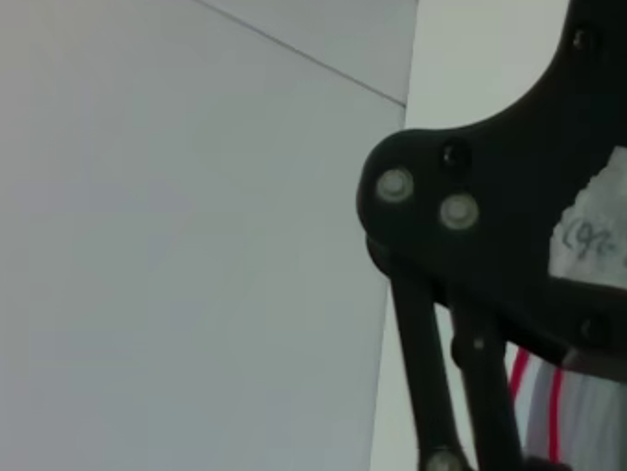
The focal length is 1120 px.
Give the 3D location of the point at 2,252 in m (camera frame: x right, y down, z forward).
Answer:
(-0.152, 0.008, 0.543)

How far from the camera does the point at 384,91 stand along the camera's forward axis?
74.3cm

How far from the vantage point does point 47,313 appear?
538mm

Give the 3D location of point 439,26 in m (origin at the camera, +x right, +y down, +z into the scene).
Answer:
(0.082, -0.135, 0.750)

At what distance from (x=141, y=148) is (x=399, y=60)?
22.4 centimetres

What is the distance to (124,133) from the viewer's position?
0.614 meters

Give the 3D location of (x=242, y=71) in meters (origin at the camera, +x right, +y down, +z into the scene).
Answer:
(-0.043, -0.099, 0.683)

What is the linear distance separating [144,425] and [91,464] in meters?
0.034

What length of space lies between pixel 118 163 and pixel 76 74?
57 mm

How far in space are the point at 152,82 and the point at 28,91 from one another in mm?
76

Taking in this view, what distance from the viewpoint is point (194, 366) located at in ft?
1.851

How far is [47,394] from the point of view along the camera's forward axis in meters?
0.518

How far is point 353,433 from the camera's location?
1.935 ft

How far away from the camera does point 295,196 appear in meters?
0.655

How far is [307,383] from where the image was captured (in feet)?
1.943

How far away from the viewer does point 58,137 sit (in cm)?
59.2

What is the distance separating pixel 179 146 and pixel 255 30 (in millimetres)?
115

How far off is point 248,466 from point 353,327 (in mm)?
113
